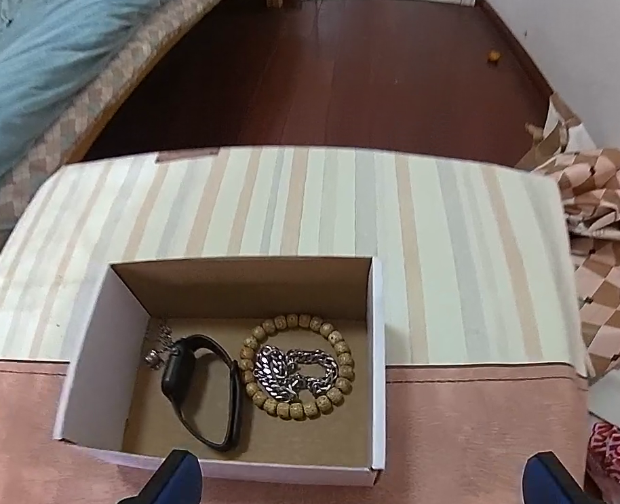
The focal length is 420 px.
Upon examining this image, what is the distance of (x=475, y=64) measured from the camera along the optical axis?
144.4cm

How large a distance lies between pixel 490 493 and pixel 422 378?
0.089 metres

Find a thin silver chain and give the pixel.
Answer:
[158, 343]

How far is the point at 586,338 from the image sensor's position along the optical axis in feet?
1.738

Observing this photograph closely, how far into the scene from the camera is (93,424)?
0.218 meters

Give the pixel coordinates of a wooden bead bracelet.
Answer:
[297, 330]

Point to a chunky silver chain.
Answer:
(297,374)

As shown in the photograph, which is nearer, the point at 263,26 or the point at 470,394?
the point at 470,394

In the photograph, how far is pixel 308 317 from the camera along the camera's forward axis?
0.285 m

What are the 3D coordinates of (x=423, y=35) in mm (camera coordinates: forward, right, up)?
(1629, 455, 981)

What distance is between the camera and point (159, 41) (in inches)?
31.50

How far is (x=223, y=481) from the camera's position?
0.229 meters

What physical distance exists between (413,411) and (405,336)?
5.4 cm

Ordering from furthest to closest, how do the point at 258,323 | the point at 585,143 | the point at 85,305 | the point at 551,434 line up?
the point at 585,143, the point at 85,305, the point at 258,323, the point at 551,434

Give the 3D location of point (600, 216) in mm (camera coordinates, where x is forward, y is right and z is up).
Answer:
(599, 494, 86)

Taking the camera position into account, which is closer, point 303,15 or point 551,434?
point 551,434

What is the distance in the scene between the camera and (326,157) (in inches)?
15.98

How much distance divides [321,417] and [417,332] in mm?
90

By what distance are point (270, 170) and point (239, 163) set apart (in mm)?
36

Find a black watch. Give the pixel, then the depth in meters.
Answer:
[205, 391], 0.266 meters

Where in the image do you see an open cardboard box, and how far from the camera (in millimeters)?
(93, 346), 232 millimeters

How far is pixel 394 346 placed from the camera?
276mm
